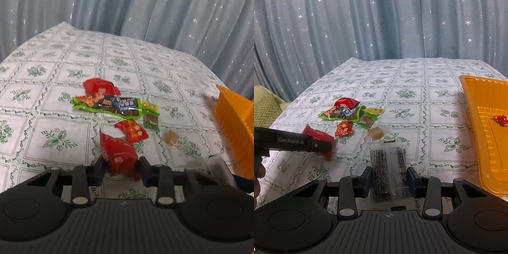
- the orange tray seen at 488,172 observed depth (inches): 3.8
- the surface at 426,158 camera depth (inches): 7.9
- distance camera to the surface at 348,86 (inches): 18.5
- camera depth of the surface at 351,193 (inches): 2.9
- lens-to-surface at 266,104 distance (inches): 35.4
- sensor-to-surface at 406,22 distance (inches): 23.4
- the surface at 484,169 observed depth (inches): 3.9
